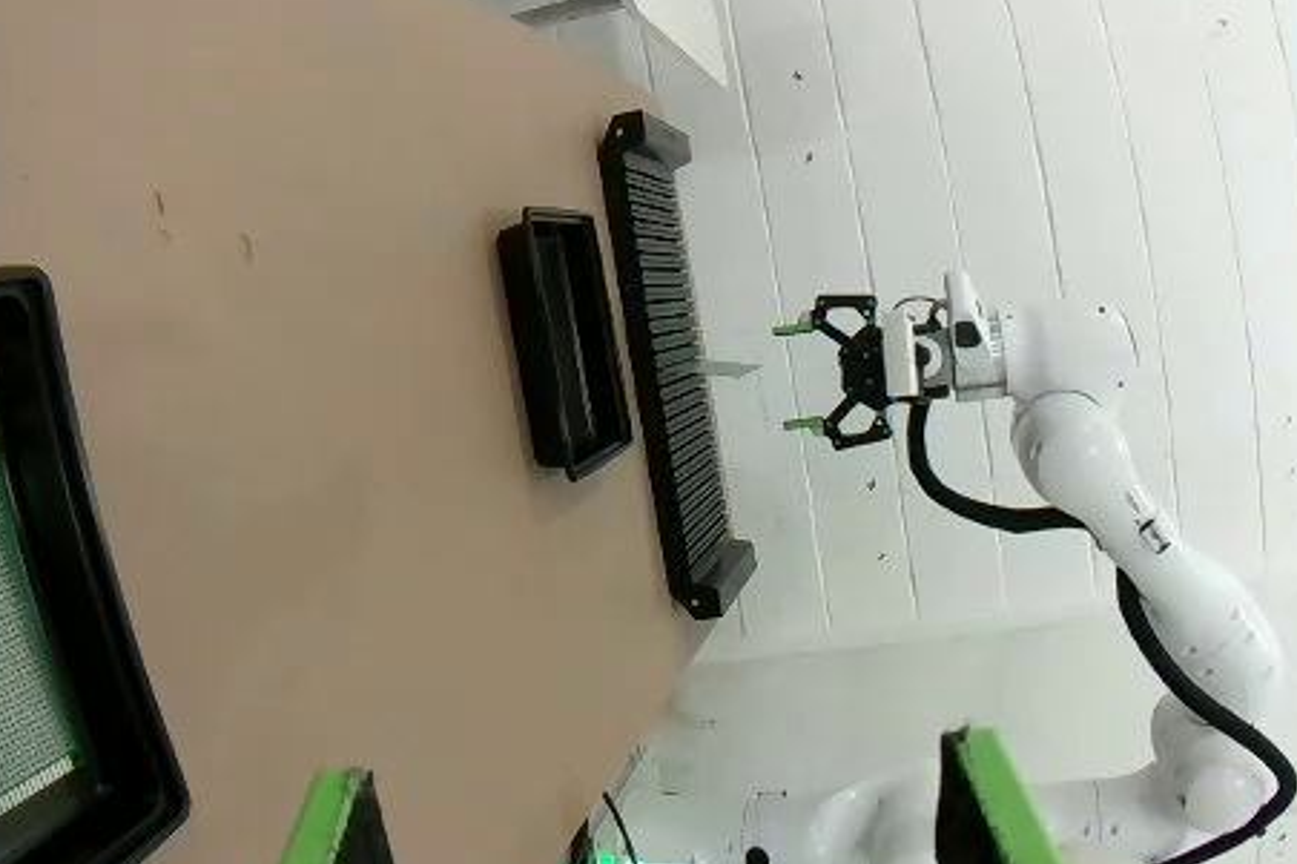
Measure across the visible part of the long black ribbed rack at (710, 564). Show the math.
Real span ≈ 47.0 cm
Edge pixels: (636, 114), (717, 616)
Apparent span = √((717 − 636)² + (616 − 114)²) = 508 px
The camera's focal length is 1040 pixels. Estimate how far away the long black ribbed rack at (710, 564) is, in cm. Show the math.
Distance from the camera = focal length × real span ÷ apparent span = 1040 × 47.0 ÷ 508 = 96.2 cm
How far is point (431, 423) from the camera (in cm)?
57.4
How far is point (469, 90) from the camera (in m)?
0.660
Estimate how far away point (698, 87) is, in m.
2.062
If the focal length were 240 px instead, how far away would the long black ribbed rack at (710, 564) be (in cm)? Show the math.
Distance from the camera = focal length × real span ÷ apparent span = 240 × 47.0 ÷ 508 = 22.2 cm
